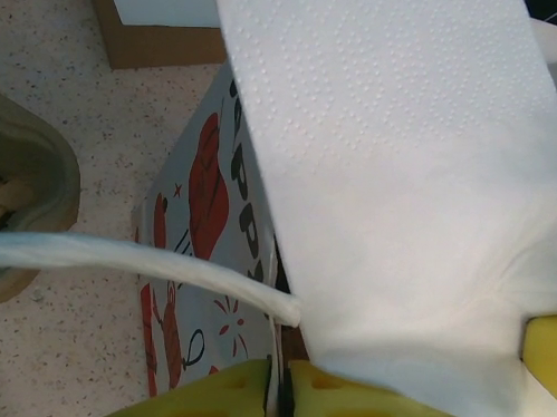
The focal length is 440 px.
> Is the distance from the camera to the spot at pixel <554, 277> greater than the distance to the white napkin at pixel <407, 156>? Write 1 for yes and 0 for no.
1
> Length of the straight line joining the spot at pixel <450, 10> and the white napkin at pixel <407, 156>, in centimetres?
The distance is about 3.6 centimetres.
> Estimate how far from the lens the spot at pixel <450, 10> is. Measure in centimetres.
Roughly 9.6 centimetres from the viewpoint.
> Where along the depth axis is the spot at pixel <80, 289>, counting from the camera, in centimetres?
Around 29.2 centimetres.
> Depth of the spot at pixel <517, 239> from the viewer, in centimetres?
9.9 centimetres.
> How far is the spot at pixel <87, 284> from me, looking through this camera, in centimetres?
That's 29.5 centimetres.
